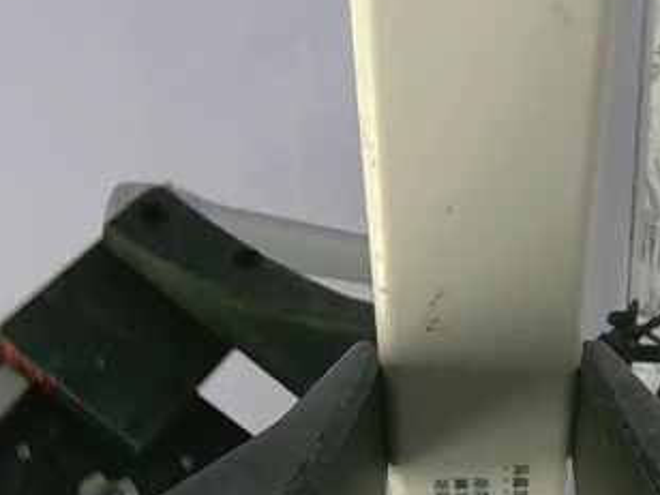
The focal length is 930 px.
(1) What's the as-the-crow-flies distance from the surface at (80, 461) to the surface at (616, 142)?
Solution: Just about 63.0 cm.
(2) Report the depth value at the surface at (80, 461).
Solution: Approximately 26.1 cm.
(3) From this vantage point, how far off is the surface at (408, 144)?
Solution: Roughly 10.9 cm.
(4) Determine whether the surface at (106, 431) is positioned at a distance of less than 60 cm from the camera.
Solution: yes
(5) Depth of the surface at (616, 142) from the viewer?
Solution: 78.5 cm from the camera.
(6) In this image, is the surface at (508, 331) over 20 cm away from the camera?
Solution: no
